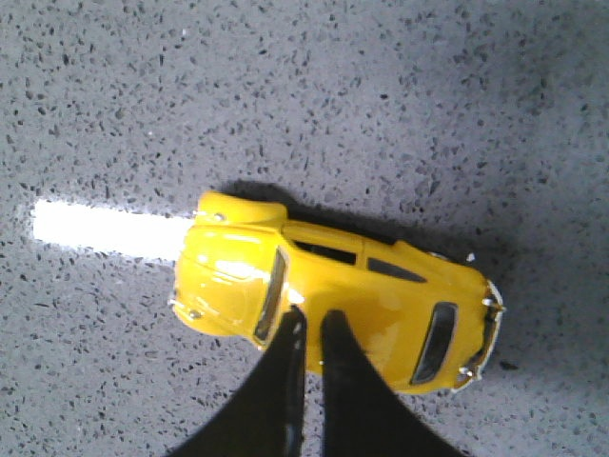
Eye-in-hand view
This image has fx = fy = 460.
What's the distance from my viewpoint to the point at <553, 312>?
A) 31 cm B) 16 cm
B
What's the distance from my viewpoint to the point at <324, 34>?
A) 16 cm B) 9 cm C) 28 cm
A
What's the distance from my viewpoint to the point at <591, 88>?
A) 10 cm B) 7 cm C) 23 cm D) 15 cm
D
What's the distance from my viewpoint to the point at <535, 41>?
A) 24 cm B) 15 cm
B
What's the distance from my viewpoint to the point at <454, 32>?
A) 9 cm B) 29 cm C) 16 cm
C
What's the distance from my viewpoint to the point at <411, 193>?
A) 3 cm B) 16 cm C) 5 cm D) 9 cm
B
Estimate the distance between the camera and the point at <504, 53>.
A) 8 cm B) 16 cm
B
